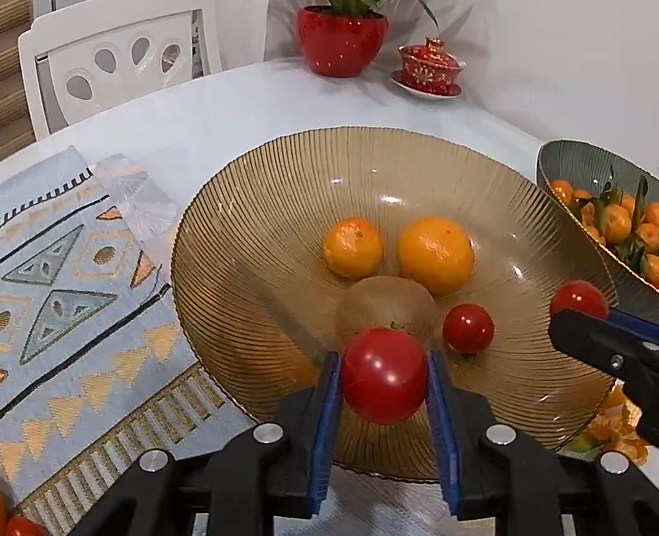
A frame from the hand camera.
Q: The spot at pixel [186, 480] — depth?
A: about 6.8 cm
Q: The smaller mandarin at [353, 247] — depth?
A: about 25.7 cm
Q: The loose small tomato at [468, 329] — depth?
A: about 21.8 cm
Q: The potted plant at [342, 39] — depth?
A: about 51.5 cm
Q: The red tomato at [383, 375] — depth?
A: about 10.4 cm
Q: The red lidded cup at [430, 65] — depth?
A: about 49.2 cm
